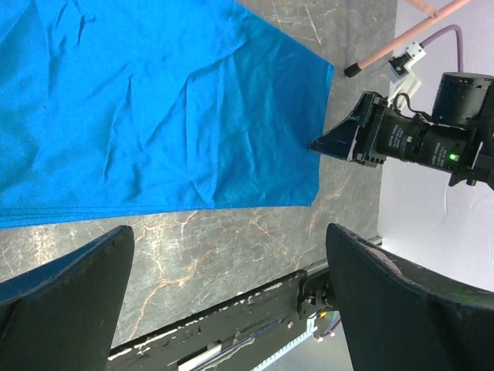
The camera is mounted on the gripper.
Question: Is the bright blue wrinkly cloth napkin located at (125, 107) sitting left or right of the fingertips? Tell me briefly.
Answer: Pretty sure it's left.

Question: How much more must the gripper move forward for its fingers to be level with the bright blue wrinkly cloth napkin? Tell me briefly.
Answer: It's 0.162m.

